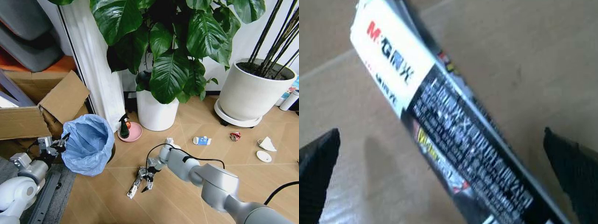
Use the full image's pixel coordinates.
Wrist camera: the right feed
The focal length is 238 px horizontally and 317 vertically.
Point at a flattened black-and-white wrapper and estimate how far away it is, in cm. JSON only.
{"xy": [462, 154], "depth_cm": 10.6}
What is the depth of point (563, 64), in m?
0.15
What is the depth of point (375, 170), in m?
0.14
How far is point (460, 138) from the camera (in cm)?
10.6
